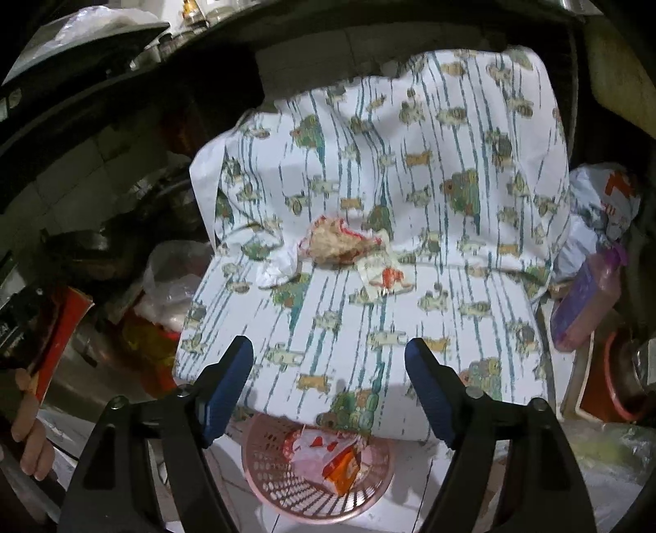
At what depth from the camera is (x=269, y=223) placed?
0.469 meters

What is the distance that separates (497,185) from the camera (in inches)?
11.43

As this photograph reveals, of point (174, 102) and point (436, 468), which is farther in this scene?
point (174, 102)

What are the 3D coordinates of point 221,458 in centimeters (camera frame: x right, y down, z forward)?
(-27.5, 48.2, 48.0)

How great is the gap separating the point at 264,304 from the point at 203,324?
112 mm

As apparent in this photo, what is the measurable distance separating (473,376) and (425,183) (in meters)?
0.276

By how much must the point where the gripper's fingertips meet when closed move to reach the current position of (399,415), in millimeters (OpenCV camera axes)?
(79, 121, 109)

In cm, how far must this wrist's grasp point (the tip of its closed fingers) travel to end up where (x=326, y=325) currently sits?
22.0

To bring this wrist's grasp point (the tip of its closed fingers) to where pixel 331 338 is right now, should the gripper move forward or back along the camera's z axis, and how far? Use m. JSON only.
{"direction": "forward", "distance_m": 0.201}

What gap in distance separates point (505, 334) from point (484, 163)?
9.55 inches

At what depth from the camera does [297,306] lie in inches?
14.91

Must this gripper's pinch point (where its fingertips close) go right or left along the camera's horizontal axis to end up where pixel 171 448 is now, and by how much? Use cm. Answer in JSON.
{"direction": "left", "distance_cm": 4.3}

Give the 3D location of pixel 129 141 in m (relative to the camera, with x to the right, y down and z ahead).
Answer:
(-0.681, -0.455, 0.578)

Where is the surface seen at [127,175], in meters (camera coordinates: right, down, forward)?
(-0.672, -0.331, 0.601)

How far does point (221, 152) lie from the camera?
16.69 inches

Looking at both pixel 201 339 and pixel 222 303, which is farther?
pixel 222 303

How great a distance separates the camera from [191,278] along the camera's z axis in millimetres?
537

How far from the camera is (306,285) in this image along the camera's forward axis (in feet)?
1.341

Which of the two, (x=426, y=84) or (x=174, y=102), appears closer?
(x=426, y=84)

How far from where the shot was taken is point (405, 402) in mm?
248

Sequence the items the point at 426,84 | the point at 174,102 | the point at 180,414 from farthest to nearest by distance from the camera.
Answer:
the point at 174,102 → the point at 426,84 → the point at 180,414

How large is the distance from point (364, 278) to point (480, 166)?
0.250 m

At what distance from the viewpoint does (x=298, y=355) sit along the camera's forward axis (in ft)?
1.045

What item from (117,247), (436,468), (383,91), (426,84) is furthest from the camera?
(117,247)

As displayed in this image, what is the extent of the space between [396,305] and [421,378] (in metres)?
0.265

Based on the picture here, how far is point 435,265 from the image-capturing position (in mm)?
383

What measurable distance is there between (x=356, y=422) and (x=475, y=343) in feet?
0.588
